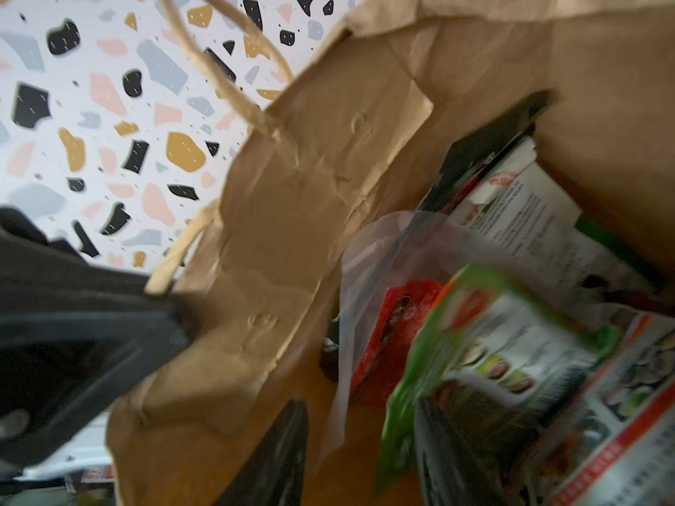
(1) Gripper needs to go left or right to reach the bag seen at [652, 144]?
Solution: My answer: right.
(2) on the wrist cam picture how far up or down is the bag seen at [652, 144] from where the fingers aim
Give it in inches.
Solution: 2.8 inches up.
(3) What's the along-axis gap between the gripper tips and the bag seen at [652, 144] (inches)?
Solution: I'd say 2.8 inches.
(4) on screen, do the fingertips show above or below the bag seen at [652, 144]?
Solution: In the image, the fingertips are below the bag seen at [652, 144].
